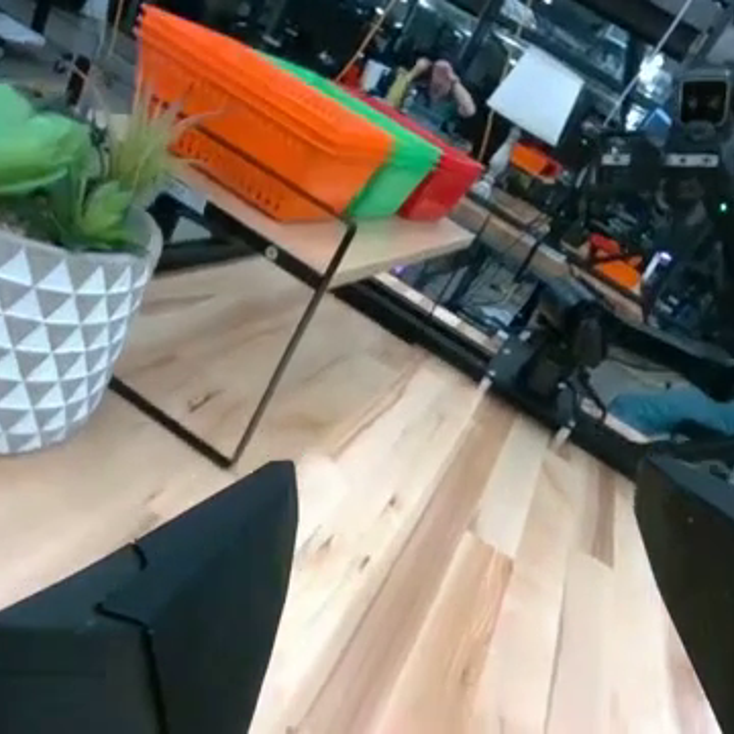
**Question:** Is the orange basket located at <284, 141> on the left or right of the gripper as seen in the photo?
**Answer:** Going by the photo, left.

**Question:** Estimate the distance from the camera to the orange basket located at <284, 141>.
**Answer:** The camera is 39.0 cm from the orange basket located at <284, 141>.

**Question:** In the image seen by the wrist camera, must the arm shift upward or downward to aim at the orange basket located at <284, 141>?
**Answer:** Up from the camera's view.

